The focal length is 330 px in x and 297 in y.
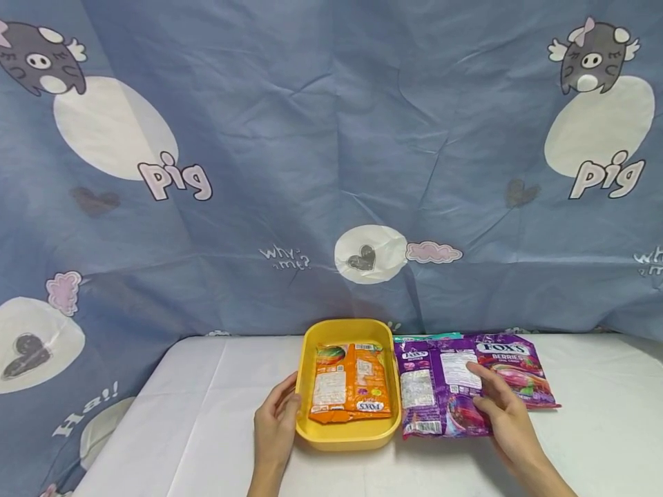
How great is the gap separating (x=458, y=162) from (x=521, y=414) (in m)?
0.37

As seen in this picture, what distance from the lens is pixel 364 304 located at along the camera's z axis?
1.991 ft

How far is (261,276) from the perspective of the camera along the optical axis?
1.938ft

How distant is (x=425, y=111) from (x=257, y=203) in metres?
0.26

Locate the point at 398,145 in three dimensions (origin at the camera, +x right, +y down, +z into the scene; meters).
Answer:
(0.086, -0.148, 0.420)

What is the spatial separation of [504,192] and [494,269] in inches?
6.44

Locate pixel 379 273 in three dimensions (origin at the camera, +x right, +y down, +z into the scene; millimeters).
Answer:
(81, 48, 553)

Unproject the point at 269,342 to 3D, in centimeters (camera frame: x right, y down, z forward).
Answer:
(-13.3, 22.6, 72.8)

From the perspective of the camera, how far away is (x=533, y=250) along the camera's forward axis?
0.51 m

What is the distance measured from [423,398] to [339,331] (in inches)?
8.43

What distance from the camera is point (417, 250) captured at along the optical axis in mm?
536

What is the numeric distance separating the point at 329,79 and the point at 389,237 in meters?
0.25

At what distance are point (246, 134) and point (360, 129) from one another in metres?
0.14

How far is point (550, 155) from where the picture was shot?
1.383ft

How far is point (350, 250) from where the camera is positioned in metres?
0.52

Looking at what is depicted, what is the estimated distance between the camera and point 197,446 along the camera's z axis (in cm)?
52.4

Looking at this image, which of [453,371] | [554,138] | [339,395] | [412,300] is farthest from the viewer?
[412,300]

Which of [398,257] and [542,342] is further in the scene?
[542,342]

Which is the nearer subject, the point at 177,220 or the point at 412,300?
the point at 177,220

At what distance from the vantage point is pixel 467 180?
1.445 ft

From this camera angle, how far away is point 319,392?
0.56 m

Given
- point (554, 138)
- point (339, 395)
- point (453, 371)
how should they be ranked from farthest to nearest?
point (339, 395), point (453, 371), point (554, 138)

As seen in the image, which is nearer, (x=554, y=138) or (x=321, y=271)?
(x=554, y=138)
